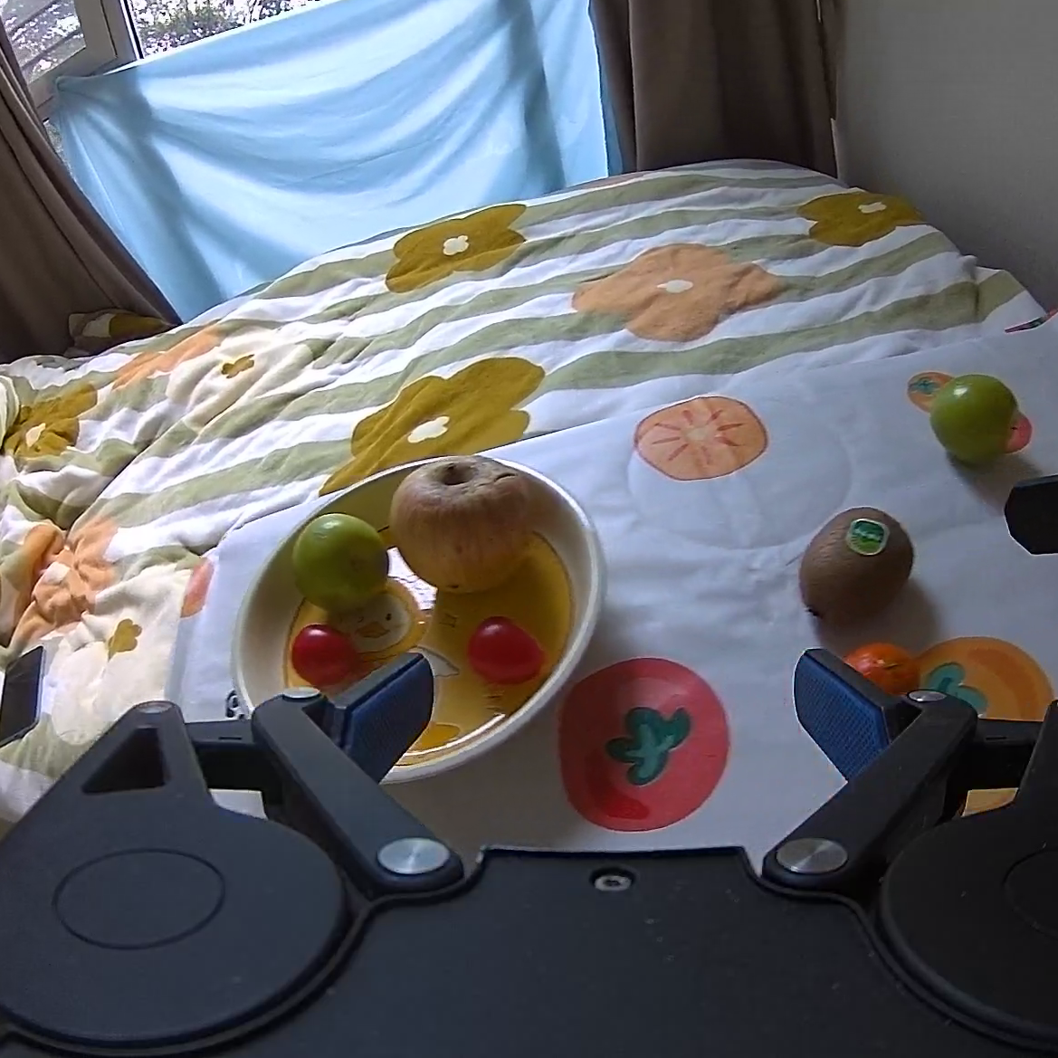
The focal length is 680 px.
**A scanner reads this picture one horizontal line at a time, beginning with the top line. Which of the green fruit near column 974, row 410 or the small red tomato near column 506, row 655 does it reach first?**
The green fruit

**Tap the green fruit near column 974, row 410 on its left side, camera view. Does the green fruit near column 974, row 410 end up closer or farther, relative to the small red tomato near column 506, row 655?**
Farther

